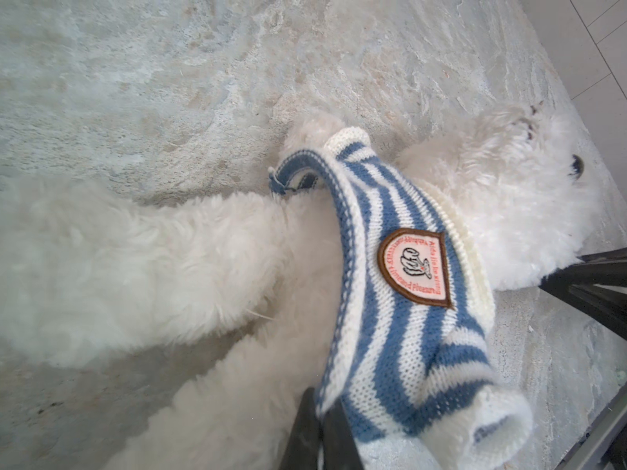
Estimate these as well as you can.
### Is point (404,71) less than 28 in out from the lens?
Yes

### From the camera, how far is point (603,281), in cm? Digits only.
15.3

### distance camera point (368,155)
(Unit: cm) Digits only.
16.0

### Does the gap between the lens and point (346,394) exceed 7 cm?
Yes

